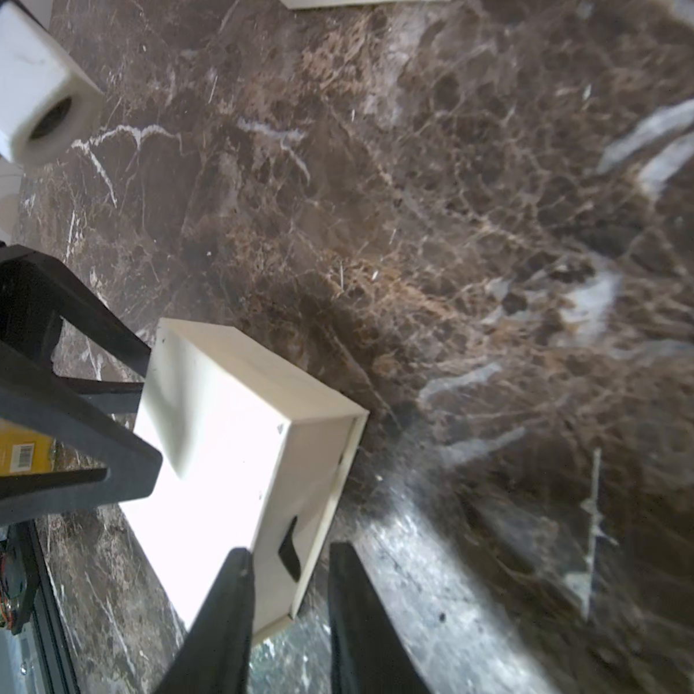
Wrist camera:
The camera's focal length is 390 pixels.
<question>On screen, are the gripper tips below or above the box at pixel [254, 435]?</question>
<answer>Below</answer>
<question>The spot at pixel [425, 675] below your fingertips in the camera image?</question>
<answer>Yes</answer>
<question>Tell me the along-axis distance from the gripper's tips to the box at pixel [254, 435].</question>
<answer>2.4 centimeters</answer>
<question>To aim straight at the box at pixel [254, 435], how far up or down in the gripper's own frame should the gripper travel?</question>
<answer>Up 1.8 centimeters</answer>
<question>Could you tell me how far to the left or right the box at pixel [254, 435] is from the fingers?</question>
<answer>Left 1.1 centimeters</answer>
